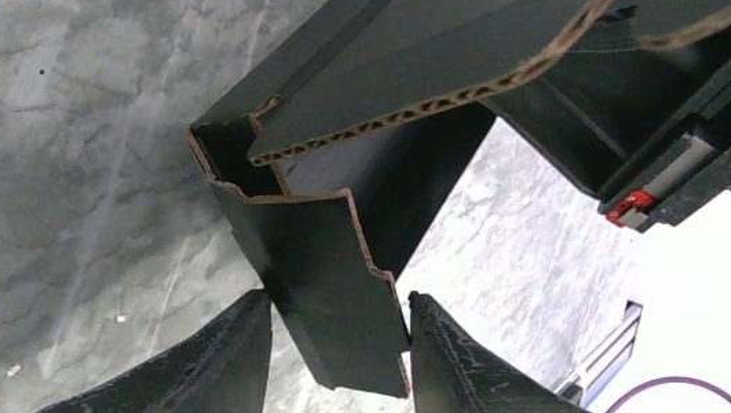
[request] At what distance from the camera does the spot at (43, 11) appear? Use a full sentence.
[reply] Looking through the camera, the spot at (43, 11) is about 5.2 in away.
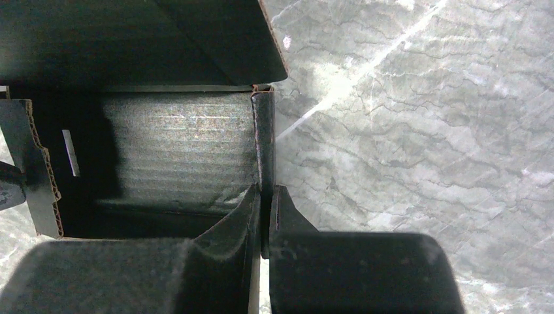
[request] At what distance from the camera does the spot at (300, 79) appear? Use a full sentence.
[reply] Looking through the camera, the spot at (300, 79) is about 5.5 in away.
